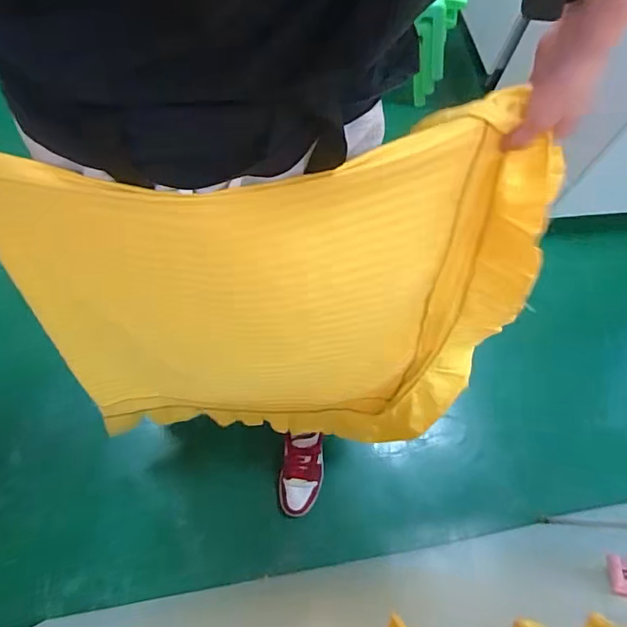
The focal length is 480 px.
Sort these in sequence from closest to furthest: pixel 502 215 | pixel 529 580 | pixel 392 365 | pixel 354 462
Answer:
pixel 502 215, pixel 392 365, pixel 529 580, pixel 354 462

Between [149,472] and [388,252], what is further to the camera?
[149,472]

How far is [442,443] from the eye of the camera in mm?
1361

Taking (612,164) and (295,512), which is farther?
(612,164)

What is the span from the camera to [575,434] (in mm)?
1408

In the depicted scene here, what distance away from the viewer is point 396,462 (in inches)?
52.54

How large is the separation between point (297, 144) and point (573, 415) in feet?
4.497

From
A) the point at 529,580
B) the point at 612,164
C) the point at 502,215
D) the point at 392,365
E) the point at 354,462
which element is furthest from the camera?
the point at 612,164

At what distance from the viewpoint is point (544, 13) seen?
403 mm

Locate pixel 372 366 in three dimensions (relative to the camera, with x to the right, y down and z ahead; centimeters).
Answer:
(9.7, 8.7, 81.1)

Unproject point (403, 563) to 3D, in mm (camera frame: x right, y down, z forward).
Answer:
(212, 592, 1196)

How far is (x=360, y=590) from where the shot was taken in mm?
1175

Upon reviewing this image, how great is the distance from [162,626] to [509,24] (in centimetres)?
198.8

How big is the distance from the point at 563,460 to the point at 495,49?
1.343 m

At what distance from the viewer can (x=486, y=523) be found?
4.021 feet

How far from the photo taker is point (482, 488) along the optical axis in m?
1.291

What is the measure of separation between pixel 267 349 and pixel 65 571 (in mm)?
836

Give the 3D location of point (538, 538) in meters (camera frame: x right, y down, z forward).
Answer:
(0.512, 0.513, 1.165)

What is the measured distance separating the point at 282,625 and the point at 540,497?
0.704 m

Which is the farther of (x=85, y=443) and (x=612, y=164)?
(x=612, y=164)

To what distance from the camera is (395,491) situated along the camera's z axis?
130.0 cm

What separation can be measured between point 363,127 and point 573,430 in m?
1.287

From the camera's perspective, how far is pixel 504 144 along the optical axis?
0.532 m
